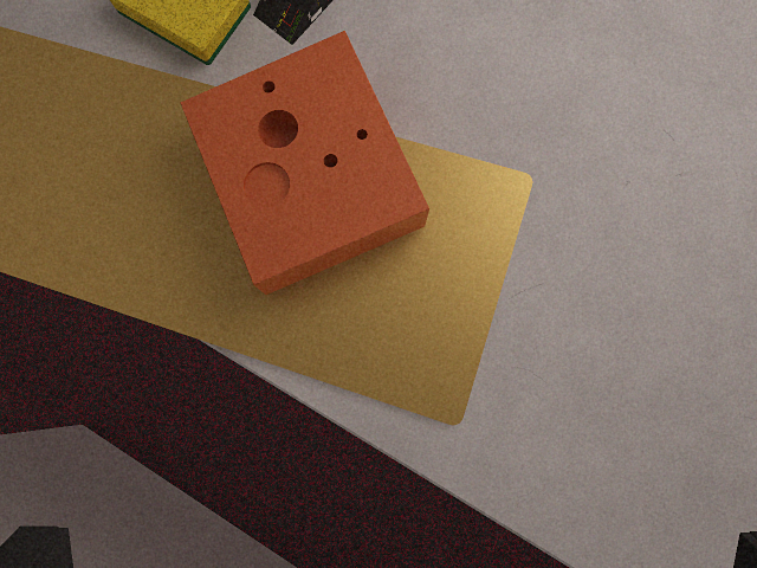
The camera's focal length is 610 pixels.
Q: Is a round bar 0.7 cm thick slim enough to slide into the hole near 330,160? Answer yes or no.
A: yes
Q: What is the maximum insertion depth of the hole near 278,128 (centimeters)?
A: 2.1 cm
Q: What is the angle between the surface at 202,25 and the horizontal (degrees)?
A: 0°
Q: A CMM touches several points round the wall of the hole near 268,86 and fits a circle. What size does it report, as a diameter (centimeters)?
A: 0.9 cm
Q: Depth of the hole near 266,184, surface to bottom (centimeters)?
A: 0.4 cm
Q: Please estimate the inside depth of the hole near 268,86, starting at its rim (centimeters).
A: 1.5 cm
